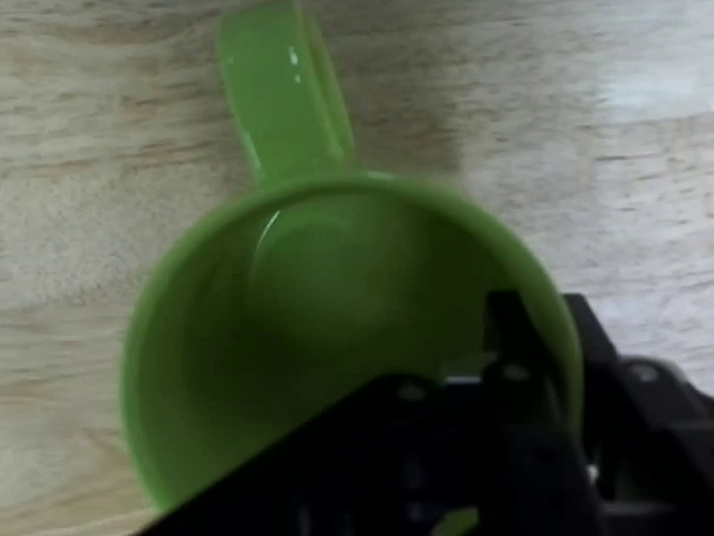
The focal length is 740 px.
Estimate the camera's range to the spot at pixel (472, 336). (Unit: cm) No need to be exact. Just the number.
21

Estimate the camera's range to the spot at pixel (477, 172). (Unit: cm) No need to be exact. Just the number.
27

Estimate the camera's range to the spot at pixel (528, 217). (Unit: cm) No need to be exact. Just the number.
27

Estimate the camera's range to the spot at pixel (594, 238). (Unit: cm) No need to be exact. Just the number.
27

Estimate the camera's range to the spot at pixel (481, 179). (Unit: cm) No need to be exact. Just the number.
27

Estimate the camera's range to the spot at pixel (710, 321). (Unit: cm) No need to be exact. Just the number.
27

